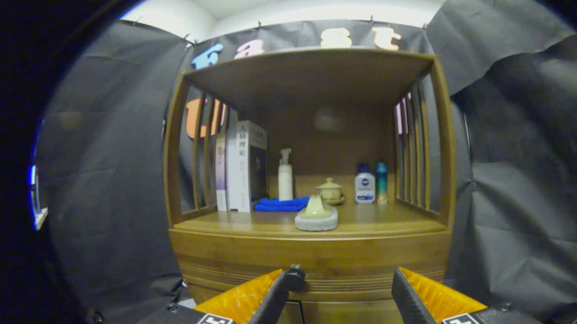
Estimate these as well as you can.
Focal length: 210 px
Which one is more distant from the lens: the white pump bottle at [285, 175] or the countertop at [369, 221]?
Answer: the white pump bottle
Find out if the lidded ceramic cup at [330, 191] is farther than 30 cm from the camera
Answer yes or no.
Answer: yes
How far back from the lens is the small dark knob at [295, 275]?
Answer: about 26.5 cm
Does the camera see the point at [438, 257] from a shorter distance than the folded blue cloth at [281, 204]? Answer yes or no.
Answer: yes
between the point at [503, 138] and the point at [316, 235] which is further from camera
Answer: the point at [503, 138]
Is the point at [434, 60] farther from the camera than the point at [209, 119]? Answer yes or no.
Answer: no
